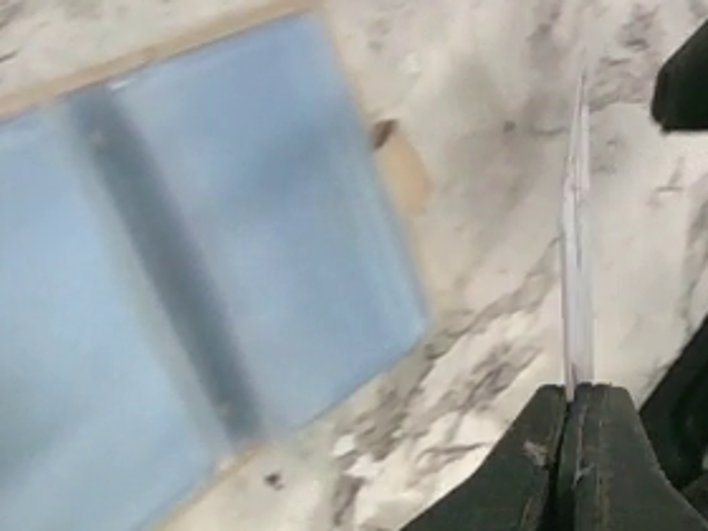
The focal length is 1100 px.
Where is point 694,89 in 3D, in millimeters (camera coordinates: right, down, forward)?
(71, -37, 223)

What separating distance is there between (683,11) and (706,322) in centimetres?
13.6

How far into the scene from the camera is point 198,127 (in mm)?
275

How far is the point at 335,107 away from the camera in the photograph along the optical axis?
0.301 meters

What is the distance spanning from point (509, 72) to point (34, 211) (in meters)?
0.179

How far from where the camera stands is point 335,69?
0.989ft

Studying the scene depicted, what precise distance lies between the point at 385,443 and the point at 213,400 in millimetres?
69

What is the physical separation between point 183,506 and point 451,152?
14.0 cm

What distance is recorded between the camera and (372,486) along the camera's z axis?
12.85 inches

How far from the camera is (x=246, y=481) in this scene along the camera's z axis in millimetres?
299

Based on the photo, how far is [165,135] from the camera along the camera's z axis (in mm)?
270

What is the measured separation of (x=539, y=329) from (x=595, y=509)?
0.290 m

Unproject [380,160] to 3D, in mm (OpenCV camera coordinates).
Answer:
(9, -29, 315)

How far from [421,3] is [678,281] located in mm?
173

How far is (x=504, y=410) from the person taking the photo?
0.367 metres

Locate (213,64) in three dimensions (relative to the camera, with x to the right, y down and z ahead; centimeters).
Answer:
(-3.2, -4.8, 27.8)

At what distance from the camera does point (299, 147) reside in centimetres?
29.3

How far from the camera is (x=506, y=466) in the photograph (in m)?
0.109
